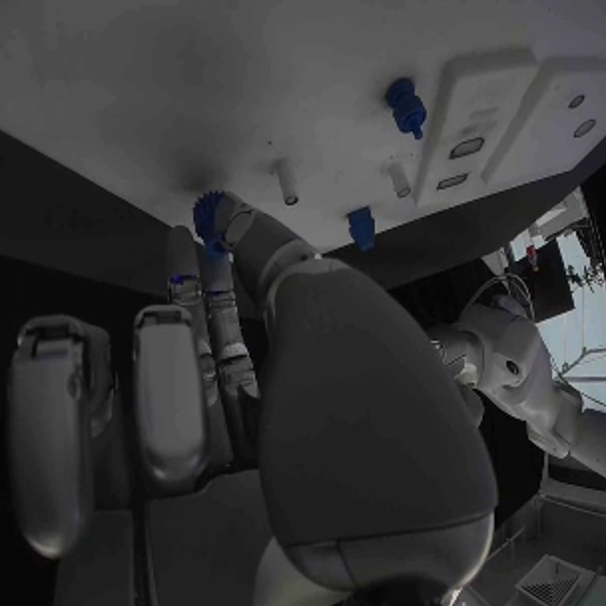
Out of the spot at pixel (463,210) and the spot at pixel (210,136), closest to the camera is the spot at pixel (210,136).
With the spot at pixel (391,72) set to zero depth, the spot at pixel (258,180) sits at 1.8in.
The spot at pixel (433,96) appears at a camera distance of 4.2in.
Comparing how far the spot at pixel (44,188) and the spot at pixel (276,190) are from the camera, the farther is the spot at pixel (276,190).
